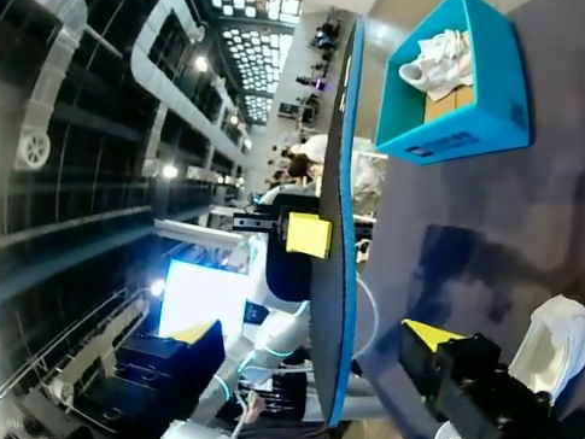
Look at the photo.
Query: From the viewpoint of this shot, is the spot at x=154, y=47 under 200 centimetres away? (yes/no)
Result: no
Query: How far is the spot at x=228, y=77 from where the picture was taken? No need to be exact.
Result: 729 centimetres
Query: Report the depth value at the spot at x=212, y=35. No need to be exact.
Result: 615 centimetres
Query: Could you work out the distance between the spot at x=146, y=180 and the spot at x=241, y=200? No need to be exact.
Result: 291 centimetres
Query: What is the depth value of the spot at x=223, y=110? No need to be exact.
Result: 755 centimetres
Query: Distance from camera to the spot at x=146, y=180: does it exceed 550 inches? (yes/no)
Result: no
